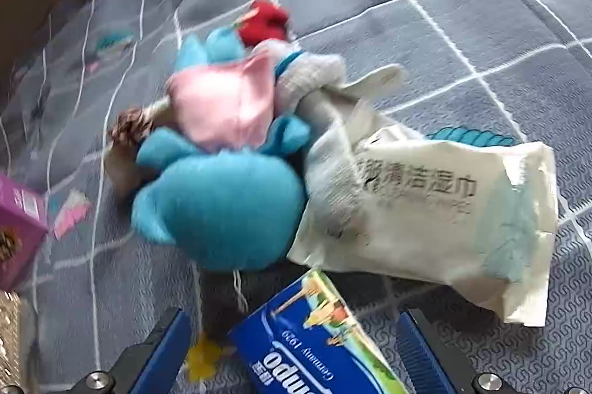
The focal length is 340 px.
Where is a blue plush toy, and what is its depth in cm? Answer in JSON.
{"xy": [232, 207], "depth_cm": 14.0}
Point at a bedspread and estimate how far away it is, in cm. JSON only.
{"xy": [518, 32], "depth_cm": 17.4}
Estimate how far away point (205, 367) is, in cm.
16.8
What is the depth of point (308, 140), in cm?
16.7
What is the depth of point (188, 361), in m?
0.17
